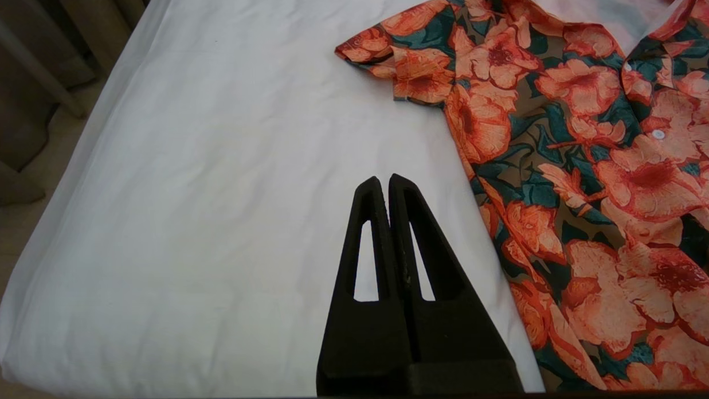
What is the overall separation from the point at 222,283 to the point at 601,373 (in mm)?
336

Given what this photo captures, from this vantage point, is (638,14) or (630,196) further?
(638,14)

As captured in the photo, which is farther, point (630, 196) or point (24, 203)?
point (24, 203)

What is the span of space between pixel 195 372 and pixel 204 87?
1.046 ft

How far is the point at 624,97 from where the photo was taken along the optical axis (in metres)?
0.45

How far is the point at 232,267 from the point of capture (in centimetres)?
34.4

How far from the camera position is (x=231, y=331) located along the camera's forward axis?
321 millimetres

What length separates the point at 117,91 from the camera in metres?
0.44

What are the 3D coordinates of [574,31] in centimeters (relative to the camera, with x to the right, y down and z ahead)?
(29.7, -22.6, 50.3)

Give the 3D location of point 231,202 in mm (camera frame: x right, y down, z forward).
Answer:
(-125, 3, 376)

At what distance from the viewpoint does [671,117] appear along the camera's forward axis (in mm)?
428

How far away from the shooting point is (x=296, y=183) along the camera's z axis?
15.27 inches

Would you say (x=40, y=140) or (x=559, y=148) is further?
(x=40, y=140)

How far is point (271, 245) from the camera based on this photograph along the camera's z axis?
1.164 feet

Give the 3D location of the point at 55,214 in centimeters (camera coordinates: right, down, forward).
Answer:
(-29.8, 1.5, 36.6)

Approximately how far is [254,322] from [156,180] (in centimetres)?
18.5

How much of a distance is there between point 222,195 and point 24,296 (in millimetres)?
196

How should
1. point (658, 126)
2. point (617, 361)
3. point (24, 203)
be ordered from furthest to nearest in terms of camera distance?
point (24, 203) > point (658, 126) > point (617, 361)

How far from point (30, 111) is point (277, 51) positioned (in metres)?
0.90

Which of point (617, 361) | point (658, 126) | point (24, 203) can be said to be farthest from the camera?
point (24, 203)

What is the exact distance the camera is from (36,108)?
0.99 m

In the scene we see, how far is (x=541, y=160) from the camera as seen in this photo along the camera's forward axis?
15.63 inches

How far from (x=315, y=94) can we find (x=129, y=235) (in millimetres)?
253
